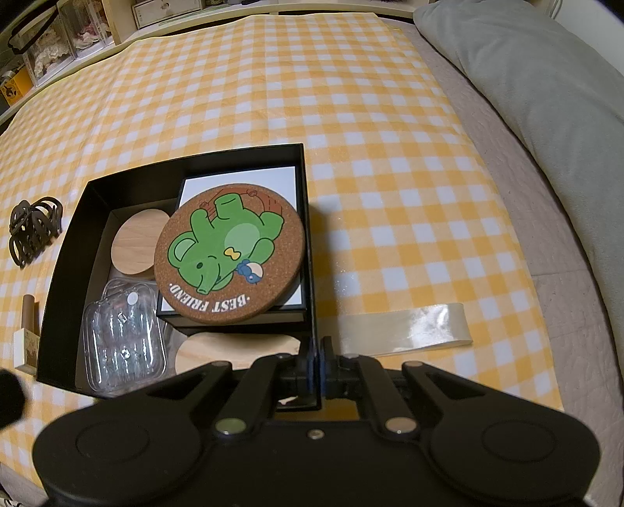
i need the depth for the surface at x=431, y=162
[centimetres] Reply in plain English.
It's 27.1 cm away.
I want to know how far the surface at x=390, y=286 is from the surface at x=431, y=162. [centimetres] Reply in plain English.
Close to 14.8 cm.
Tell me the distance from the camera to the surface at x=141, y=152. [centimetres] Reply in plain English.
Somewhere near 27.9 cm.
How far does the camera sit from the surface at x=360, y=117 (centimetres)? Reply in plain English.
Its depth is about 29.3 cm.
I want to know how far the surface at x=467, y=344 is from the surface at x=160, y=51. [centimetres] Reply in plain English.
Around 64.5 cm, point to point.
